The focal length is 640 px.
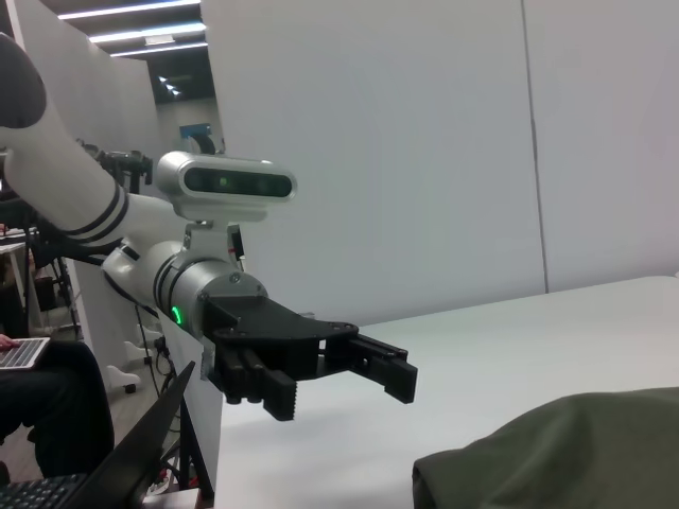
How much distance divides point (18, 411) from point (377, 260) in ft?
4.151

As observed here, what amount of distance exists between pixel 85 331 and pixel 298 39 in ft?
8.485

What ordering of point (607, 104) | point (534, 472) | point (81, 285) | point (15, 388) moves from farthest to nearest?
point (81, 285), point (15, 388), point (607, 104), point (534, 472)

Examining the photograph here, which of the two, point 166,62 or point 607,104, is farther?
point 166,62

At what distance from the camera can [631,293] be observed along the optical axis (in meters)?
0.814

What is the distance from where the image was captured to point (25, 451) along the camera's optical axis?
2.511m

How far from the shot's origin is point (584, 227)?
2.892 ft

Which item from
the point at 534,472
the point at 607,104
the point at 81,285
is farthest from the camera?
the point at 81,285

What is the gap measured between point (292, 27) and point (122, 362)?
293.5 centimetres

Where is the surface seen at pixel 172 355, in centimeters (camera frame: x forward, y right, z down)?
(167.4, -45.1, 25.7)

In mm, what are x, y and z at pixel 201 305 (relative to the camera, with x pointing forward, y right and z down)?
(432, -97, 33)

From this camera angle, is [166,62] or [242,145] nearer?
[242,145]

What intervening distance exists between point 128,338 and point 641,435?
3.425 metres

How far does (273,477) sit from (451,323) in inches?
14.98

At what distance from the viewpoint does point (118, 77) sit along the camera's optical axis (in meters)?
4.329

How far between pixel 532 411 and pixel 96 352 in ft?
9.678

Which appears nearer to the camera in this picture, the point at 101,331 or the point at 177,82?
the point at 101,331

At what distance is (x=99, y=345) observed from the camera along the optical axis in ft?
10.161

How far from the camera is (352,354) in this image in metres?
0.414

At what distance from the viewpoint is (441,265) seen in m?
0.863

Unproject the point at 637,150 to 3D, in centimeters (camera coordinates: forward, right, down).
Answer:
(86.9, 38.9, -14.3)

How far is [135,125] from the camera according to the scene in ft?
14.934

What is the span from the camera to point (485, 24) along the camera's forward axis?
2.657ft
